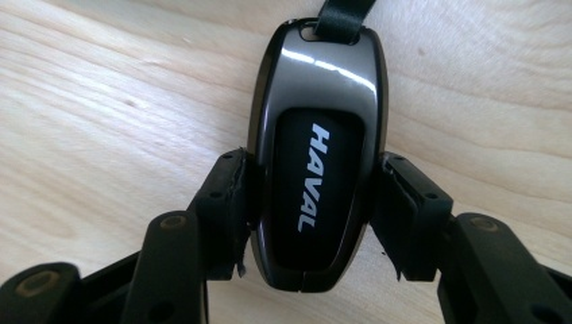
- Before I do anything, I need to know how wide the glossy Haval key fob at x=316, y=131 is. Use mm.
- About 35 millimeters.
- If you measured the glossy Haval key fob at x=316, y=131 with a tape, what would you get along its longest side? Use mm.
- My estimate is 72 millimeters.
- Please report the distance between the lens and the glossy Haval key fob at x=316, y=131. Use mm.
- Roughly 76 millimeters from the viewpoint.
